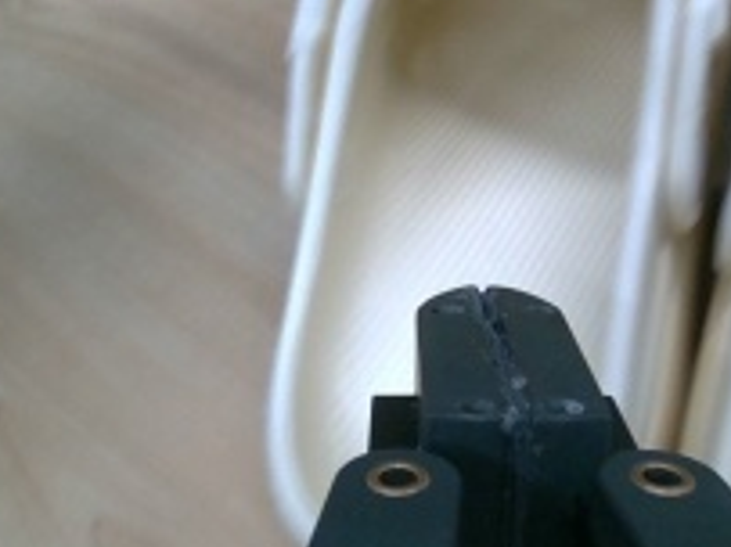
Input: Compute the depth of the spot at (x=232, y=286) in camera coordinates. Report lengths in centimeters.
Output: 25.0 centimeters.
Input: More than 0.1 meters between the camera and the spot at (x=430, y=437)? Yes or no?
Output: No.
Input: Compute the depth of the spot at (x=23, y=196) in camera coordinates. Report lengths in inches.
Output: 11.9 inches.
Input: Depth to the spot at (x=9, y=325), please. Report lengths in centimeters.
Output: 26.7 centimeters.
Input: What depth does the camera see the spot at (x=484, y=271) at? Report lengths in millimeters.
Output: 224 millimeters.
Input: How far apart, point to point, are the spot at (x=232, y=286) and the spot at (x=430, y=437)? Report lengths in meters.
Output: 0.178 meters.
